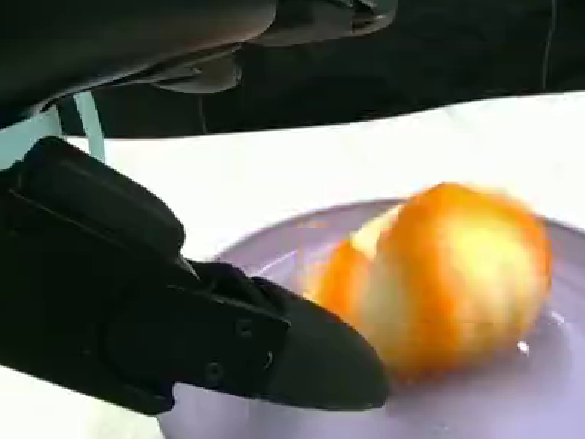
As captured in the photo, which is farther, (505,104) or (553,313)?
(505,104)

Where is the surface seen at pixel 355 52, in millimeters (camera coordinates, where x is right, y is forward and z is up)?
(78, 712, 207)

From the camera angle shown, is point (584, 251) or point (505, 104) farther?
point (505, 104)

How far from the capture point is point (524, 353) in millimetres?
234

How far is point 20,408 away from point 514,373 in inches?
7.69

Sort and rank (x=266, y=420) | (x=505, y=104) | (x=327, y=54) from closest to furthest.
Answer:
(x=266, y=420) → (x=505, y=104) → (x=327, y=54)

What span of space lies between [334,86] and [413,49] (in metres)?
0.108

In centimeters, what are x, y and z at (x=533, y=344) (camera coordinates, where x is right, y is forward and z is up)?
(9.6, 23.8, -5.0)

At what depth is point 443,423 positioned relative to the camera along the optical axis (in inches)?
8.26

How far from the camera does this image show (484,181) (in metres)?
0.377

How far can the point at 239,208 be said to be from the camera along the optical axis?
376 millimetres

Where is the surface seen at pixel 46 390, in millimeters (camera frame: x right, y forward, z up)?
(-102, 246, -72)

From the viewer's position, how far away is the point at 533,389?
21.9 cm

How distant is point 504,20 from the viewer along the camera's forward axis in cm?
70.9

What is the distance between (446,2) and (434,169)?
39.3 centimetres

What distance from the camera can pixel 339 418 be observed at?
0.708 feet

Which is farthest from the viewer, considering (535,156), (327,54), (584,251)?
(327,54)

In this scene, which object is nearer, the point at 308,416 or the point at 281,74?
the point at 308,416

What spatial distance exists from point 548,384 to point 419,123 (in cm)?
29.6

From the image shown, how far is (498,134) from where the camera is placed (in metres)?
0.445

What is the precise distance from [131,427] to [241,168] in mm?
240

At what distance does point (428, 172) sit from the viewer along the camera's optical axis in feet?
1.300

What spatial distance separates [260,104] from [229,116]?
4.1 centimetres
